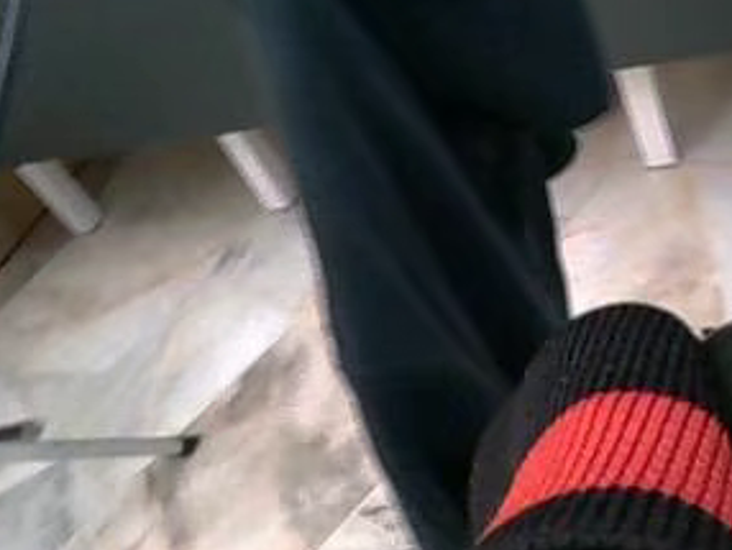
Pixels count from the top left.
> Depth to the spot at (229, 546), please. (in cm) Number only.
115.4
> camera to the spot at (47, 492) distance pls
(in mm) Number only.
1363
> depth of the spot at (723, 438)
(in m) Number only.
0.065
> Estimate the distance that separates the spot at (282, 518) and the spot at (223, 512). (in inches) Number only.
3.2
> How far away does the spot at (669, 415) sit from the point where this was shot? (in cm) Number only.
6.5
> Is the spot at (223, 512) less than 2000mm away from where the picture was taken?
yes
